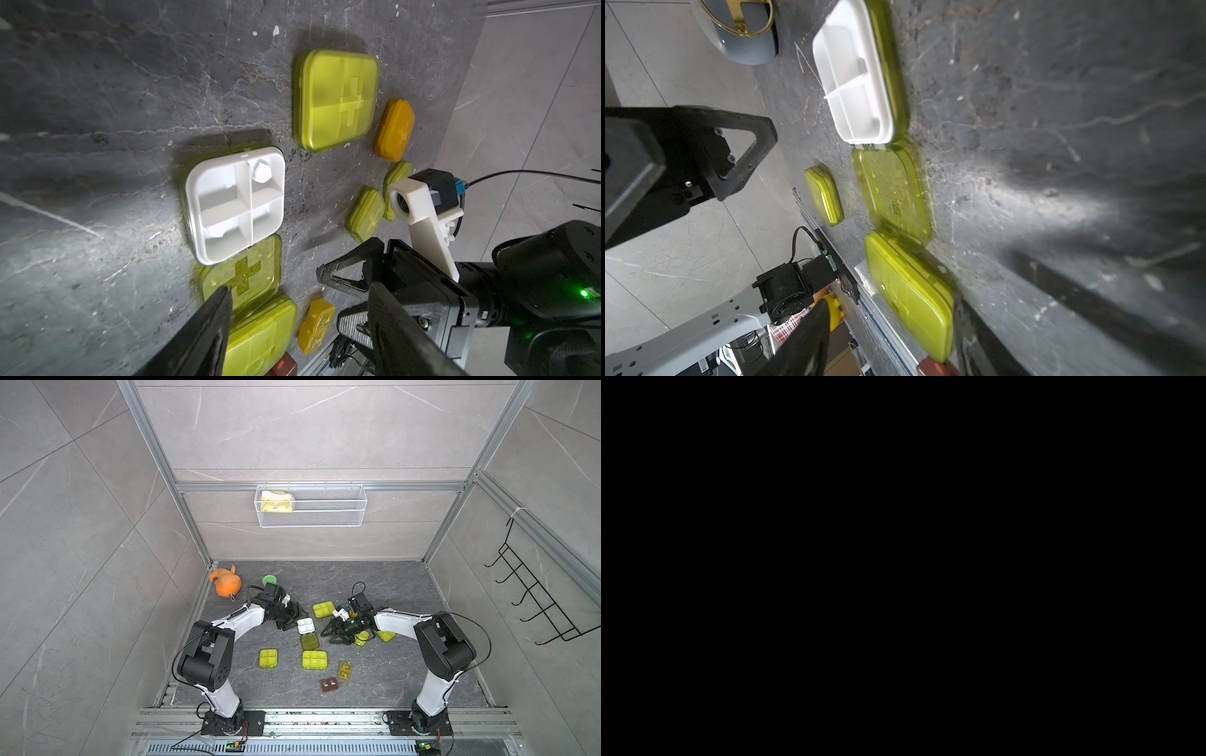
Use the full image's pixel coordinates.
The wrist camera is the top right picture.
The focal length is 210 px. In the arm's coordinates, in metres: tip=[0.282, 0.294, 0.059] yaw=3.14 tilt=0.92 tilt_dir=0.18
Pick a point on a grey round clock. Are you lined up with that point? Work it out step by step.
Grey round clock: at (745, 33)
Where the gripper would land if lowered vertically: (967, 249)
Offset right in the picture ≈ -0.250 m
Offset up in the picture ≈ 0.095 m
Picture right, in the arm's axes = (cos(yaw), sin(yaw)) = (cos(3.14), sin(3.14)) = (-1.000, 0.002)
Picture up, in the arm's axes = (-sin(yaw), cos(yaw)) = (-0.002, -1.000)
Move = offset right × picture right + offset up × picture up = -0.250 × (-1.000, 0.002) + 0.095 × (-0.002, -1.000) = (0.250, -0.096) m
New position = tip + move = (0.282, 0.294) + (0.250, -0.096) = (0.532, 0.198) m
Length of the move = √(0.250² + (-0.096)²) = 0.268 m
Lined up (within 0.02 m)? 0.268 ≥ 0.02, so no
